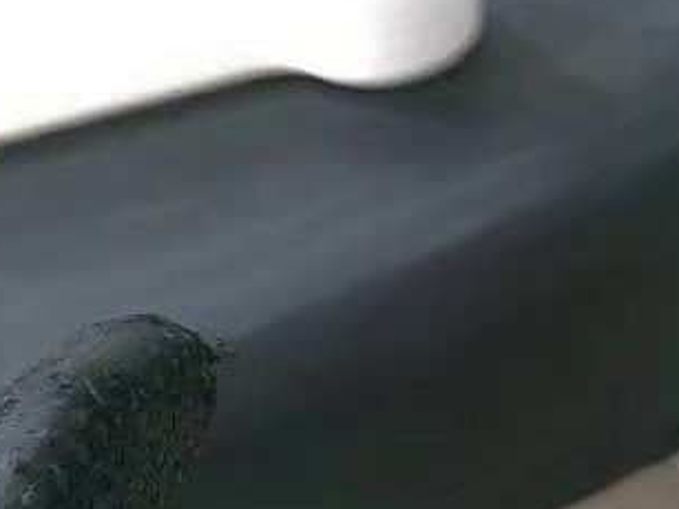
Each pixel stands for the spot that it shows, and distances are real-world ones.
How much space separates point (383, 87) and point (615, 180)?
7.0 cm

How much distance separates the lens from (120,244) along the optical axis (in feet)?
0.707

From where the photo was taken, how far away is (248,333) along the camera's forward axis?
194 mm

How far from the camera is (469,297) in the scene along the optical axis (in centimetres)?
20.5

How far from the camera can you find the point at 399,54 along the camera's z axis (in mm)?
237

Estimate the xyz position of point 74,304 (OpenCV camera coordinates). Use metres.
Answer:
(-0.059, 0.011, 0.204)

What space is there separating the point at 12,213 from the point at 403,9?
111mm

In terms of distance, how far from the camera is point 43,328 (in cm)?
19.9

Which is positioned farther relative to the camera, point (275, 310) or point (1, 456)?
point (275, 310)

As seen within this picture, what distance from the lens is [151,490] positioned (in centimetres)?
8.6

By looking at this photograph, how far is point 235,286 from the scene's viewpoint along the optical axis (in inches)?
7.90

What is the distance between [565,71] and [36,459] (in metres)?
0.201

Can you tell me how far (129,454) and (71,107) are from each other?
181 mm

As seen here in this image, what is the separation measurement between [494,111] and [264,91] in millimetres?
65

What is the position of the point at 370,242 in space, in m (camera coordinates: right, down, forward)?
(0.008, -0.003, 0.206)

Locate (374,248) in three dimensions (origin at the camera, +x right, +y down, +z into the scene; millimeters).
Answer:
(9, -1, 205)

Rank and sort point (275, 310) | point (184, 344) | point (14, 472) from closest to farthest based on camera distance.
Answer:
point (14, 472), point (184, 344), point (275, 310)

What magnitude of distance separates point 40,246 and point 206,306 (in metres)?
0.049

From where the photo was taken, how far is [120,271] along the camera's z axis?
20.9 centimetres

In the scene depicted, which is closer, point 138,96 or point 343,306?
point 343,306

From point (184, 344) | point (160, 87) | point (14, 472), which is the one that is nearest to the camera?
point (14, 472)

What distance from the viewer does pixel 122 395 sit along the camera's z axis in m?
0.080

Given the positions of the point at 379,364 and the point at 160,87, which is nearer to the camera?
the point at 379,364
